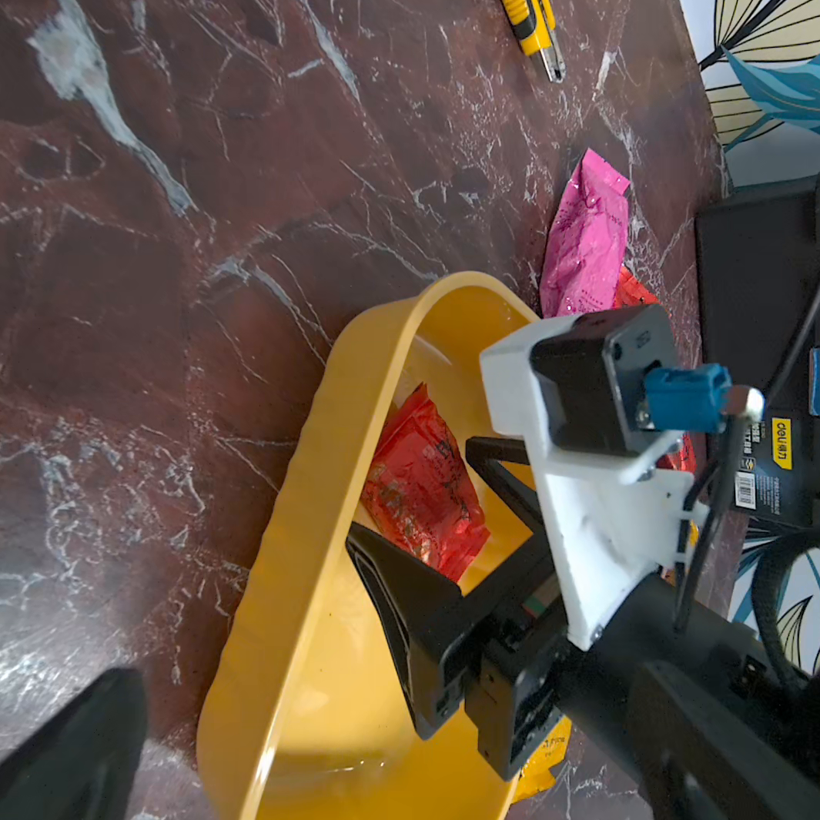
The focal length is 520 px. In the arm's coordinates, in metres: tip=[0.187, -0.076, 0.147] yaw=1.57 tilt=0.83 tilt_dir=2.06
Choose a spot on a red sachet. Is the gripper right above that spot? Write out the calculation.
Red sachet: at (421, 500)
Spot straight below the gripper: (131, 508)
Error right in the image ≈ 0.119 m
Error up in the image ≈ -0.015 m
Image right, in the arm's axes = (cos(yaw), sin(yaw)) = (cos(1.57), sin(1.57)) = (0.001, 1.000)
Image up, in the arm's axes = (-sin(yaw), cos(yaw)) = (-1.000, 0.001)
Move = error right × image right + error up × image up = 0.119 × (0.001, 1.000) + (-0.015) × (-1.000, 0.001) = (0.015, 0.119) m
Goal = tip + move = (0.187, -0.076) + (0.015, 0.119) = (0.202, 0.043) m
Distance to move = √(0.015² + 0.119²) = 0.120 m
Lined up (within 0.02 m)? 0.120 ≥ 0.02, so no
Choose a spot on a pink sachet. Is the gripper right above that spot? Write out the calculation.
Pink sachet: at (590, 225)
Spot straight below the gripper: (131, 508)
Error right in the image ≈ 0.282 m
Error up in the image ≈ 0.126 m
Image right, in the arm's axes = (cos(yaw), sin(yaw)) = (cos(1.57), sin(1.57)) = (0.001, 1.000)
Image up, in the arm's axes = (-sin(yaw), cos(yaw)) = (-1.000, 0.001)
Move = error right × image right + error up × image up = 0.282 × (0.001, 1.000) + 0.126 × (-1.000, 0.001) = (-0.126, 0.282) m
Goal = tip + move = (0.187, -0.076) + (-0.126, 0.282) = (0.061, 0.206) m
Distance to move = √((-0.126)² + 0.282²) = 0.309 m
Lined up (within 0.02 m)? 0.309 ≥ 0.02, so no
